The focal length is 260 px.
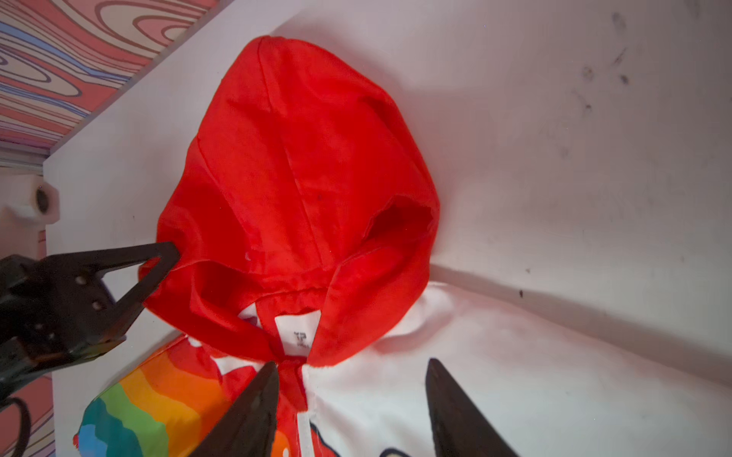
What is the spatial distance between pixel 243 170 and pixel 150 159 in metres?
0.215

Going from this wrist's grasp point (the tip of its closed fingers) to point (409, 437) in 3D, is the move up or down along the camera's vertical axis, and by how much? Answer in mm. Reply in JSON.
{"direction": "down", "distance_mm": 73}

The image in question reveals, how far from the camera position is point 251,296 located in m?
0.225

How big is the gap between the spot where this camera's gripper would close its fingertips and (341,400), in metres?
0.110

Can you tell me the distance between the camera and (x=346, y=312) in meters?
0.161

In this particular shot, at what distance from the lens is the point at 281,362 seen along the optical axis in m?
0.199

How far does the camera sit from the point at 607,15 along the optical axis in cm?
13.1

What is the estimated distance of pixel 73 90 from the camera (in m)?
0.382

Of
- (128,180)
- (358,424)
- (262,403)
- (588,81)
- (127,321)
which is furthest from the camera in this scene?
(128,180)

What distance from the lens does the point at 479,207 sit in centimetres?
15.4

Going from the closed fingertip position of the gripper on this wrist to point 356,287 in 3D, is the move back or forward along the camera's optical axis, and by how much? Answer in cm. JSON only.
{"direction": "forward", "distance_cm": 6.3}

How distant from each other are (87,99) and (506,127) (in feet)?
1.920

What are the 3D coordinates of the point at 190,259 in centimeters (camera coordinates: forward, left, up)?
(21.0, 13.5, -2.4)

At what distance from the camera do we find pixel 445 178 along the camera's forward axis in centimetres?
16.4

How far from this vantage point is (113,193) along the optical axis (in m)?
0.368

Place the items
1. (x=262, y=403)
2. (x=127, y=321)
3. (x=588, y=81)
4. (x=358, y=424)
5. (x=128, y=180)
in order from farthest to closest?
(x=128, y=180) > (x=127, y=321) > (x=358, y=424) > (x=588, y=81) > (x=262, y=403)

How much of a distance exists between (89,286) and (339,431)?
21.6cm

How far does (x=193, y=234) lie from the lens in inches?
8.33

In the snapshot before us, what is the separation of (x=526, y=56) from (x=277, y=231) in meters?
0.191

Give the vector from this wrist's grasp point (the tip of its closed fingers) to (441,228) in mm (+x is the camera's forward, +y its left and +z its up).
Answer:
(69, -54, 50)

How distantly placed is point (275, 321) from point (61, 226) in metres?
0.523

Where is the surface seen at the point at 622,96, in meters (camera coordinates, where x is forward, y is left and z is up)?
(0.127, -0.133, 0.061)

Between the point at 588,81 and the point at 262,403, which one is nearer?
the point at 262,403

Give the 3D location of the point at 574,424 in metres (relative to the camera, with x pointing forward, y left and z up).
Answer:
(0.130, -0.111, -0.093)

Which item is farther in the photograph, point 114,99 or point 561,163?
point 114,99

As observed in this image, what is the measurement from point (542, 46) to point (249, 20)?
0.836 ft
